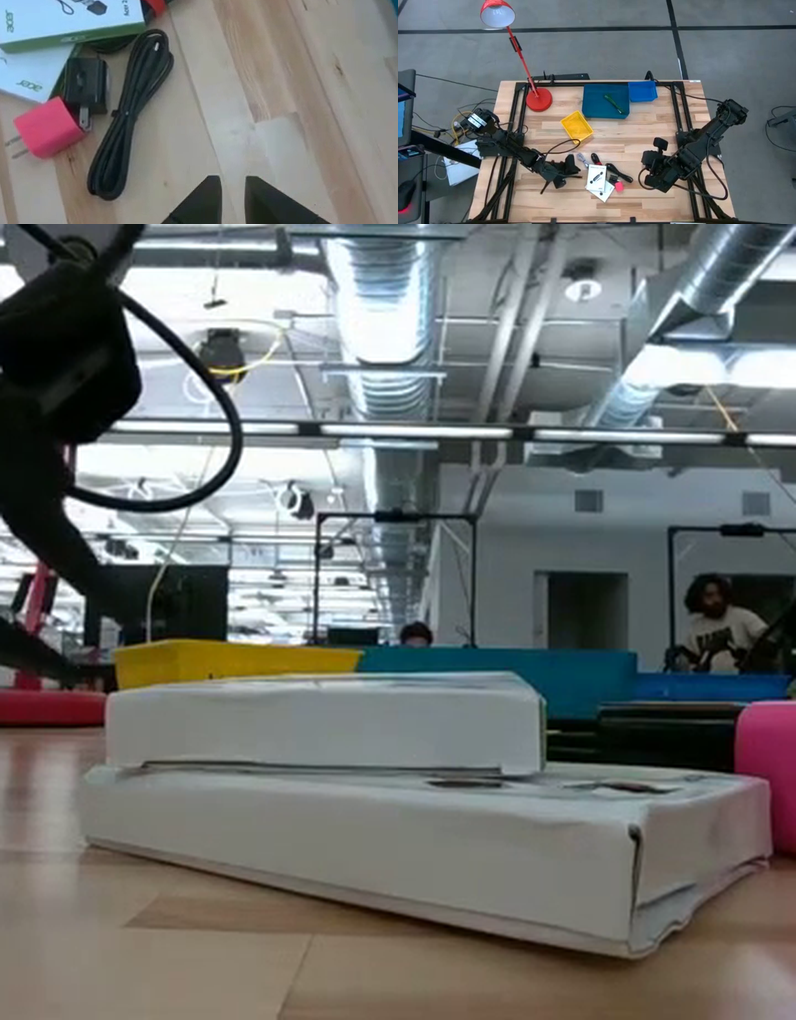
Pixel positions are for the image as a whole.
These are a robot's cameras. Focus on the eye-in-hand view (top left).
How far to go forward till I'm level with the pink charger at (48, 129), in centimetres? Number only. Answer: 13.4
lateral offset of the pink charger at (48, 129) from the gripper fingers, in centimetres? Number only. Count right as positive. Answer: -12.7
